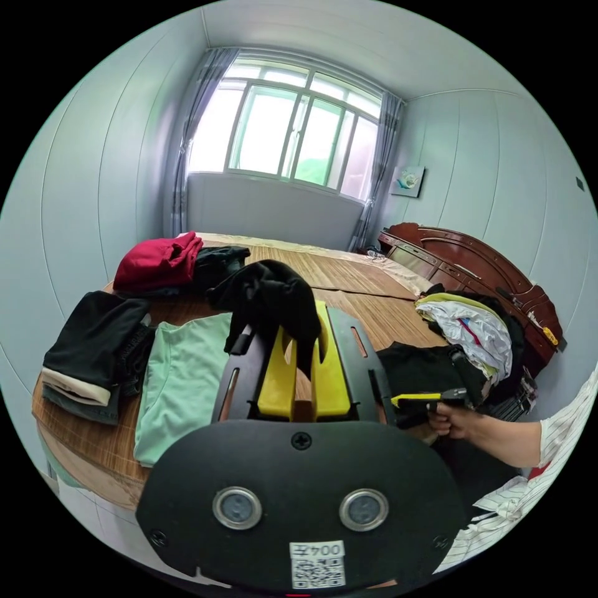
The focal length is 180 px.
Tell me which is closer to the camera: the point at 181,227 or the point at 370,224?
the point at 181,227

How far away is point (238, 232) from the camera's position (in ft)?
7.969

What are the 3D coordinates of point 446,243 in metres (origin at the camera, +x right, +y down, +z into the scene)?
(1.698, -0.716, 1.546)

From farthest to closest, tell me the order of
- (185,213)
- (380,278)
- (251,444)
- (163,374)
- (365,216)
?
(365,216) > (185,213) > (380,278) > (163,374) > (251,444)

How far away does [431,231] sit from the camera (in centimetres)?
176.9

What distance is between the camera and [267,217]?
2.436 metres

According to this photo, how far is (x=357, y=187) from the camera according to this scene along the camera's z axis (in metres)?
2.565

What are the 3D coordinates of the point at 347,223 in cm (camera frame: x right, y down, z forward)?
(81.1, -140.1, 277.5)

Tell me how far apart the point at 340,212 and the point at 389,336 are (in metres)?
2.535

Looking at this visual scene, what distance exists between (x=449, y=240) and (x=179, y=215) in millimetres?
3596

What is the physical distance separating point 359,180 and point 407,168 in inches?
34.09

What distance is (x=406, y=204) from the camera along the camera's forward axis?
2.162 metres

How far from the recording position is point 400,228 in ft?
7.365

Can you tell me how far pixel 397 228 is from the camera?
229.9 cm

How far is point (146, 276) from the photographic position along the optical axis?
0.439m

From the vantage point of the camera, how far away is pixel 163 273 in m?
0.474

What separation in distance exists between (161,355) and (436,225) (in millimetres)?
2771

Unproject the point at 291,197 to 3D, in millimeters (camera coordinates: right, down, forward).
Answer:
(-142, -1610, 2362)

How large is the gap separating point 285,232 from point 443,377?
2.649m

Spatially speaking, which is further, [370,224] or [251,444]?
[370,224]

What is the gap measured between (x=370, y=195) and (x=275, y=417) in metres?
3.353

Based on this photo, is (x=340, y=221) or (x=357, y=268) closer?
(x=357, y=268)

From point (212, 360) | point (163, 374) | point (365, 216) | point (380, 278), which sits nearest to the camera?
point (163, 374)
